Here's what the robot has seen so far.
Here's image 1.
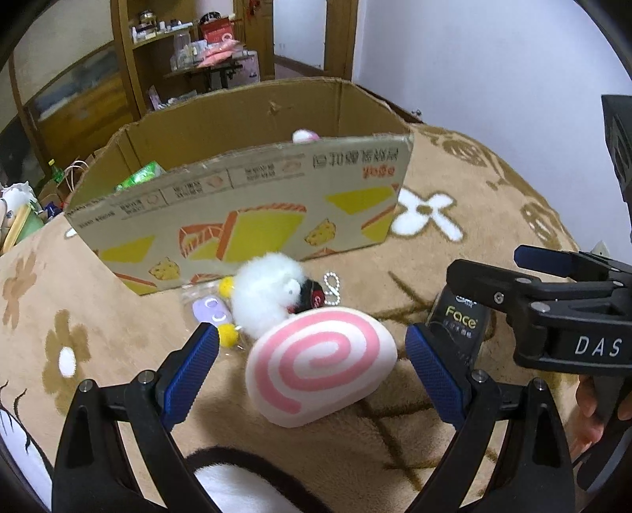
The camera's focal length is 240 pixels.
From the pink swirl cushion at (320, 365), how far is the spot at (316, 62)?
From the pink swirl cushion at (320, 365) to the spot at (316, 62) it is 83.8 inches.

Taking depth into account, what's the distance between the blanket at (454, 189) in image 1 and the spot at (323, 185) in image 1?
The blanket at (454, 189) in image 1 and the spot at (323, 185) in image 1 are 8.3 inches apart.

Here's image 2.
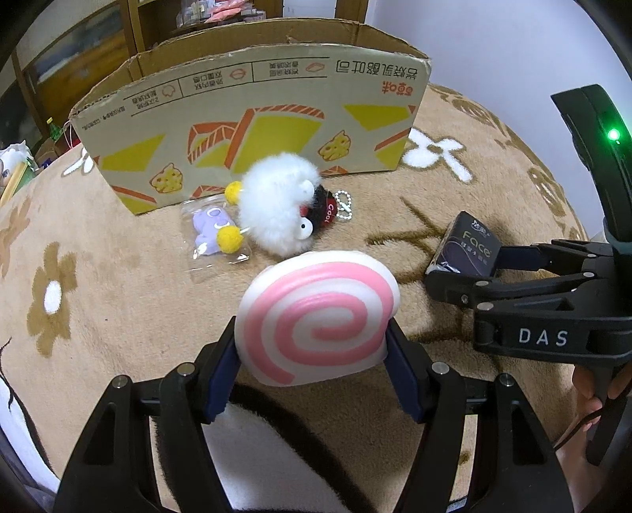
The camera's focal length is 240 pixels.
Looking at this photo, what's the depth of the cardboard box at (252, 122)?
The estimated depth of the cardboard box at (252, 122) from the camera is 5.1 inches.

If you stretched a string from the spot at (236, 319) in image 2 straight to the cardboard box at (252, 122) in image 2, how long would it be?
The vector from the spot at (236, 319) in image 2 to the cardboard box at (252, 122) in image 2 has a length of 4.5 inches.

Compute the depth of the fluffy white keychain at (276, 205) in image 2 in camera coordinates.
The fluffy white keychain at (276, 205) in image 2 is at a depth of 4.9 inches.

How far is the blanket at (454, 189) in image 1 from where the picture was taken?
Measured from the camera, the blanket at (454, 189) in image 1 is 10.2 inches away.

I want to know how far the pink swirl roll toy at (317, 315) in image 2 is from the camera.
The distance between the lens and the pink swirl roll toy at (317, 315) in image 2 is 3.6 inches.

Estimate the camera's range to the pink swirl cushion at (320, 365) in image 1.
Relative to the camera, the pink swirl cushion at (320, 365) in image 1 sits at a depth of 4.2 inches.

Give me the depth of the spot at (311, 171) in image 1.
The spot at (311, 171) in image 1 lies at roughly 5.2 inches from the camera.

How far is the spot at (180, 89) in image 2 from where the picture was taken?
Seen from the camera, the spot at (180, 89) in image 2 lies at a depth of 3.7 inches.

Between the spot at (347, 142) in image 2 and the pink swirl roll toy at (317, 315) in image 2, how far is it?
Between the pink swirl roll toy at (317, 315) in image 2 and the spot at (347, 142) in image 2, the distance is 5.1 inches.

